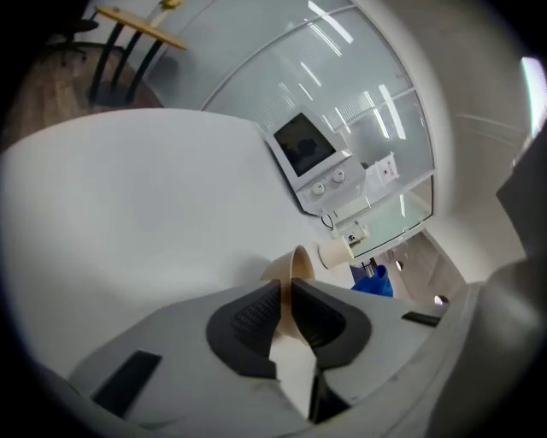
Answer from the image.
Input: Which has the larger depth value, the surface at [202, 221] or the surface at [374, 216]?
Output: Probably the surface at [374, 216].
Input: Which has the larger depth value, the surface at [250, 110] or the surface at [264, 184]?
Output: Probably the surface at [250, 110].
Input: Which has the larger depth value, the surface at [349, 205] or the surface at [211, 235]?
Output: Probably the surface at [349, 205].
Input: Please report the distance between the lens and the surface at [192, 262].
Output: Its depth is about 102 mm.
